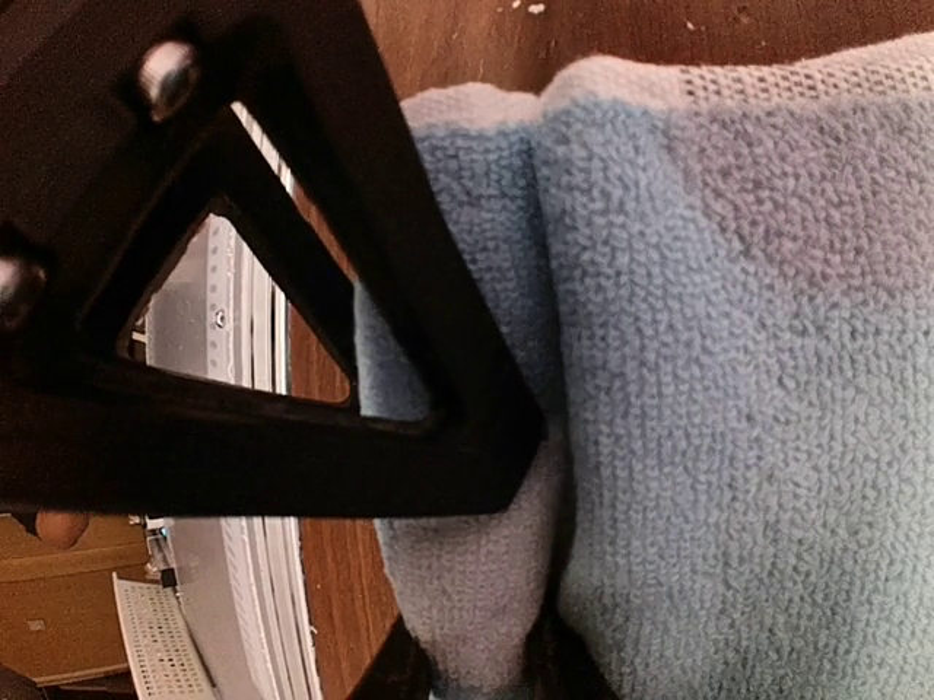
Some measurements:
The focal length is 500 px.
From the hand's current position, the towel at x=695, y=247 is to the right.
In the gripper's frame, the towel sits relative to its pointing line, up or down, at 7.5 cm up.
